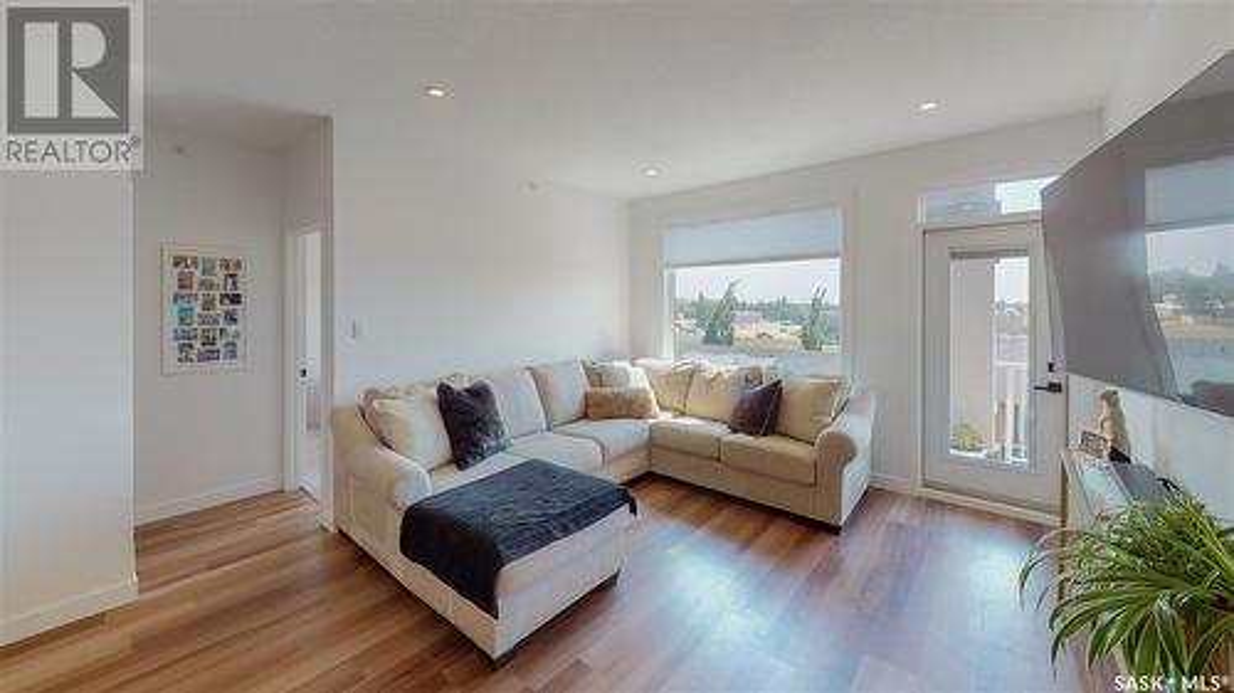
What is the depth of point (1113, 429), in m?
2.078
